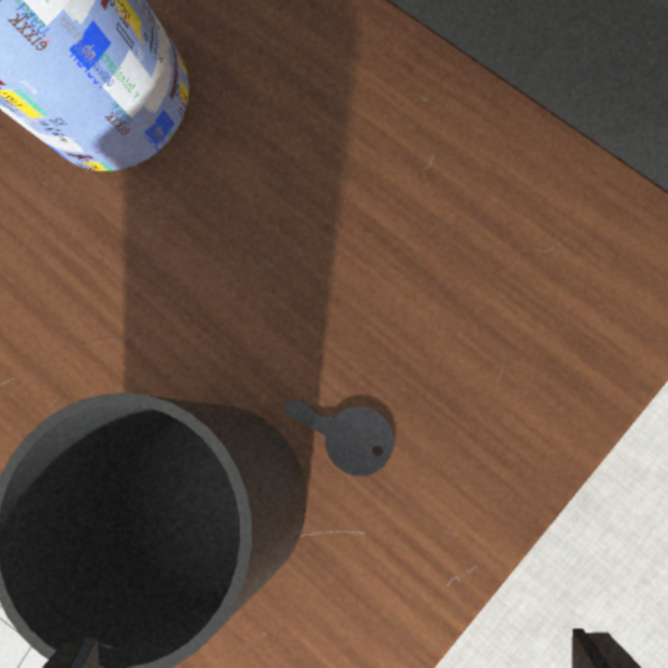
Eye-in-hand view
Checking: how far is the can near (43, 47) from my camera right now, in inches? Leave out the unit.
8.5
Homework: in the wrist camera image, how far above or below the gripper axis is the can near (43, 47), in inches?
4.9 up
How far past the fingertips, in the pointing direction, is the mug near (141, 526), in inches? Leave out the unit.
5.8
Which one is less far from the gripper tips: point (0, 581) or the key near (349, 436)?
point (0, 581)
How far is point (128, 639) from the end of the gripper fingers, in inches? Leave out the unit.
4.1
